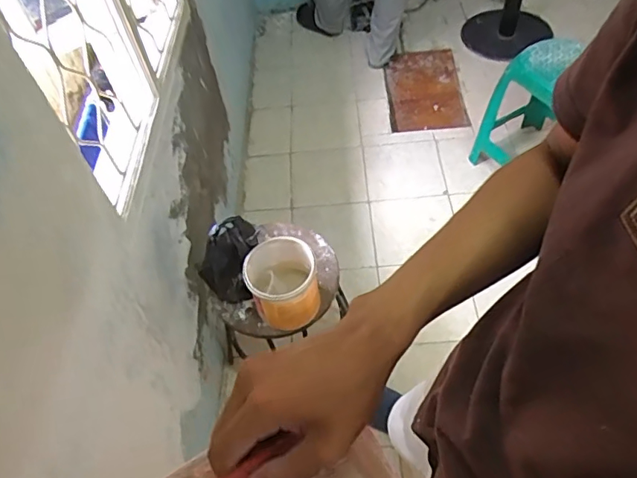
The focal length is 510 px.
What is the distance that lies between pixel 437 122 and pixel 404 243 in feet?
2.327

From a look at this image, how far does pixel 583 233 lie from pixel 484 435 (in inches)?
7.42

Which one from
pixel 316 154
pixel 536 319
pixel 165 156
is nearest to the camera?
pixel 536 319

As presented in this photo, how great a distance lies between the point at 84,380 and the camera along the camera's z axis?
0.829 metres

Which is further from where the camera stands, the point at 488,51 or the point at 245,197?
the point at 488,51

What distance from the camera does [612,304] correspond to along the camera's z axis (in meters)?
0.284

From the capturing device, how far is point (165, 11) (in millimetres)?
1515

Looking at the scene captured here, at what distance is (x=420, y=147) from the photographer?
2.148 m

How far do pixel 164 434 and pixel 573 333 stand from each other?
3.405 feet

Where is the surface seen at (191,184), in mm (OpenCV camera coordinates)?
(-363, -157, 1468)

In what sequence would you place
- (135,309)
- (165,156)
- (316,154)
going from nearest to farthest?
(135,309)
(165,156)
(316,154)

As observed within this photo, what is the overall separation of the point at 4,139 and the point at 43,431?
16.80 inches

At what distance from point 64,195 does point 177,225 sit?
0.508 metres

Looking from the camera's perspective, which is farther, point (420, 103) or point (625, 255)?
point (420, 103)

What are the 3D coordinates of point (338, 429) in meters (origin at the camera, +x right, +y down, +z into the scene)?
(0.013, 0.120, 0.323)

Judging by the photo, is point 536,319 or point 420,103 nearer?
point 536,319

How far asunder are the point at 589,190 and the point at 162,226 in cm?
106.4

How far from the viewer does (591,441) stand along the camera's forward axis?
0.306m

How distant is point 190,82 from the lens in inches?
61.19

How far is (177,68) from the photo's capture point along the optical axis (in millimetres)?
1468

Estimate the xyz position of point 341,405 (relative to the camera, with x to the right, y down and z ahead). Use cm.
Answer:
(1.5, 10.5, 32.5)

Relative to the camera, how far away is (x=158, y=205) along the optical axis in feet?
3.989

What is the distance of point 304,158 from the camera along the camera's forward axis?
2197 millimetres
